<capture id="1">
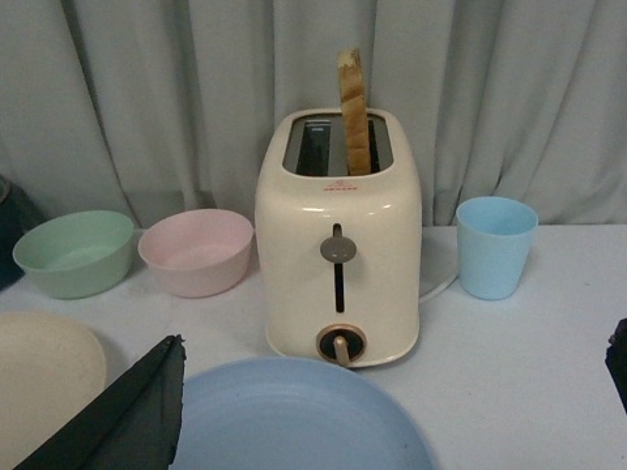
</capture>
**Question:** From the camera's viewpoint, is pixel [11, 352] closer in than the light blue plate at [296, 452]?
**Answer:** No.

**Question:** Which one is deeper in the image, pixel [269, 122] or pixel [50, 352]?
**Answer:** Pixel [269, 122].

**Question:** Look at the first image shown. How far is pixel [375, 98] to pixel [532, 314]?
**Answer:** 26.0 cm.

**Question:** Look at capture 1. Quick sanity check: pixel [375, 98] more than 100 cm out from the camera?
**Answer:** No.

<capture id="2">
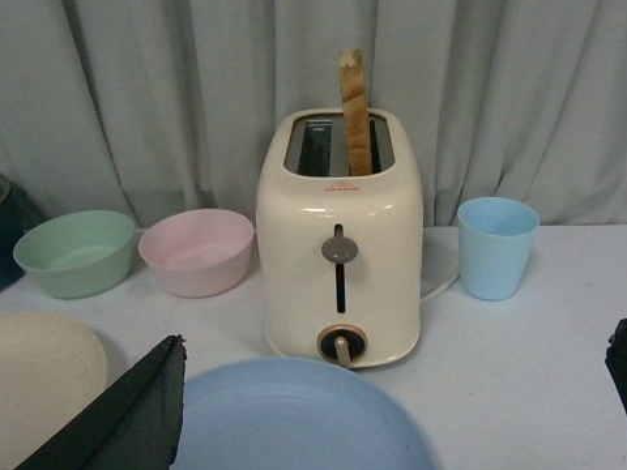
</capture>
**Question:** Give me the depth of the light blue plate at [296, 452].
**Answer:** 36.8 cm.

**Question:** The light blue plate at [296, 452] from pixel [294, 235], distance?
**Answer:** 15.2 cm.

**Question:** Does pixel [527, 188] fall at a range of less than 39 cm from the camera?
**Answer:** No.

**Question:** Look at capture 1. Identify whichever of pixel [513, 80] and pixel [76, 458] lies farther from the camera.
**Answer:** Pixel [513, 80].

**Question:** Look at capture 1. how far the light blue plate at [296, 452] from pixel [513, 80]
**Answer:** 38.8 cm.

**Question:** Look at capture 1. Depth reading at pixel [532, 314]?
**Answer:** 48.7 cm.

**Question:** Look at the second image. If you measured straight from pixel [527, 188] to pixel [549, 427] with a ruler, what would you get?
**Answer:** 28.3 cm.

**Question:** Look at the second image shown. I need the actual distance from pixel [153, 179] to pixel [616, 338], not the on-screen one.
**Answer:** 56.3 cm.

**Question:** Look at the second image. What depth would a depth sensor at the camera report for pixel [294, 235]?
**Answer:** 36.9 cm.

